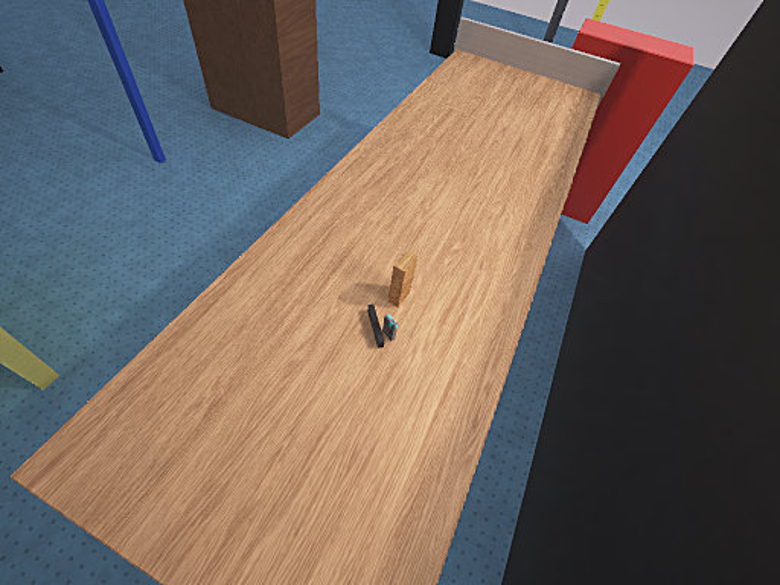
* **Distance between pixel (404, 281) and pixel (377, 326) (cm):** 9.8
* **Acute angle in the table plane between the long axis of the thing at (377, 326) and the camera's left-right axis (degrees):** 75
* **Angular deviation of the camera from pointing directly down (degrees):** 38
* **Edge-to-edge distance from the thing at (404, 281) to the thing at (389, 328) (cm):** 5.6
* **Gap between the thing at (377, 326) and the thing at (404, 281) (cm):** 3.7
